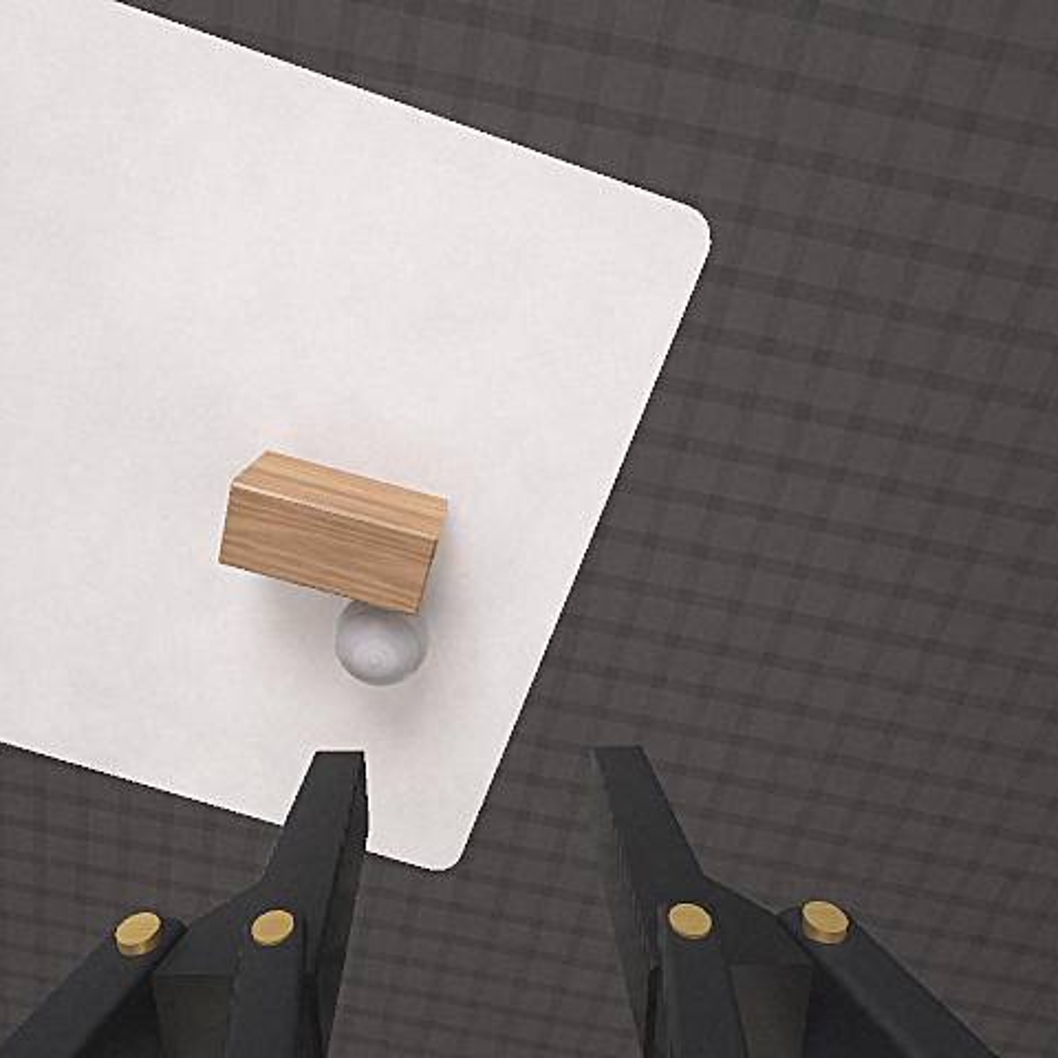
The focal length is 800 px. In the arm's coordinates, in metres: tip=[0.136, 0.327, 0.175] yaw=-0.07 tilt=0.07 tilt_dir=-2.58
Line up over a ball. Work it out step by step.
Ball: pixel (380, 642)
Spot straight below the gripper: (503, 455)
Error right in the picture ≈ -0.049 m
Error up in the picture ≈ -0.065 m
Picture right, in the arm's axes = (cos(yaw), sin(yaw)) = (cos(-0.07), sin(-0.07)) = (0.998, -0.070)
Picture up, in the arm's axes = (-sin(yaw), cos(yaw)) = (0.070, 0.998)
Move = error right * picture right + error up * picture up = -0.049 * (0.998, -0.070) + (-0.065) * (0.070, 0.998) = (-0.053, -0.061) m
New position = tip + move = (0.136, 0.327) + (-0.053, -0.061) = (0.083, 0.266) m
Length of the move = sqrt((-0.053)^2 + (-0.061)^2) = 0.081 m
Lined up before the move (within 0.02 m)? 0.081 >= 0.02, so no
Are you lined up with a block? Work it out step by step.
Block: pixel (331, 532)
Spot straight below the gripper: (503, 455)
Error right in the picture ≈ -0.062 m
Error up in the picture ≈ -0.016 m
Picture right, in the arm's axes = (cos(yaw), sin(yaw)) = (cos(-0.07), sin(-0.07)) = (0.998, -0.070)
Picture up, in the arm's axes = (-sin(yaw), cos(yaw)) = (0.070, 0.998)
Move = error right * picture right + error up * picture up = -0.062 * (0.998, -0.070) + (-0.016) * (0.070, 0.998) = (-0.063, -0.012) m
New position = tip + move = (0.136, 0.327) + (-0.063, -0.012) = (0.073, 0.315) m
Length of the move = sqrt((-0.063)^2 + (-0.012)^2) = 0.064 m
Lined up (within 0.02 m)? 0.064 >= 0.02, so no
